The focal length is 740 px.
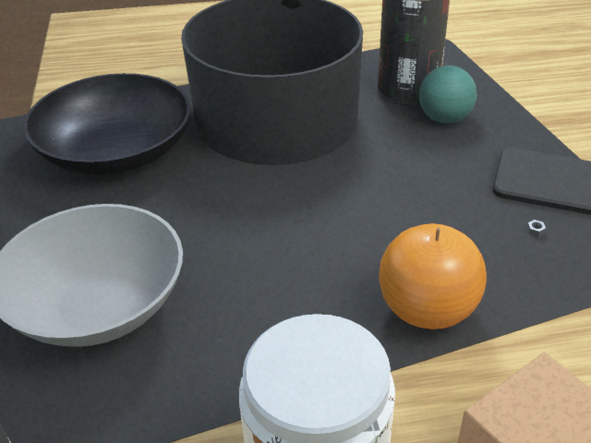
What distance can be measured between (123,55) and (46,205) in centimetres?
27.2

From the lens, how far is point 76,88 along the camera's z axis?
0.740 m

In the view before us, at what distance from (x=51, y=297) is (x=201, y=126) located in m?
0.229

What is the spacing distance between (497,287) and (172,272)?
248mm

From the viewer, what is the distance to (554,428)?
395 mm

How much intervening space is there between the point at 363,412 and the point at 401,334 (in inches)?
6.48

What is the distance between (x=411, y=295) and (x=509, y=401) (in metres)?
0.109

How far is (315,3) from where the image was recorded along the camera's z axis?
2.454 ft

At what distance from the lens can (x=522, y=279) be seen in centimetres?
57.1

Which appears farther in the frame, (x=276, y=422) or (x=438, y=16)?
(x=438, y=16)

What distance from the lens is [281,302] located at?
0.560 m

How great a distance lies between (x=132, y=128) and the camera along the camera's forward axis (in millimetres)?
737

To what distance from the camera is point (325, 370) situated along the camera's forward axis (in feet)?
1.294

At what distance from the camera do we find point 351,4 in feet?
3.135

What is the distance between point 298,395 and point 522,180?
360mm

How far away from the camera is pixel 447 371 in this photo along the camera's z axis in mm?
507

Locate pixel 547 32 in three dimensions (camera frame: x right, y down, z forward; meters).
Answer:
(0.307, -0.230, 0.885)

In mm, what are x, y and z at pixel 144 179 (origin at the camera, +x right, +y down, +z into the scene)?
(-138, -38, 681)

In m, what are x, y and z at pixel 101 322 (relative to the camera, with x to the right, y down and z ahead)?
(-0.142, 0.074, 0.545)
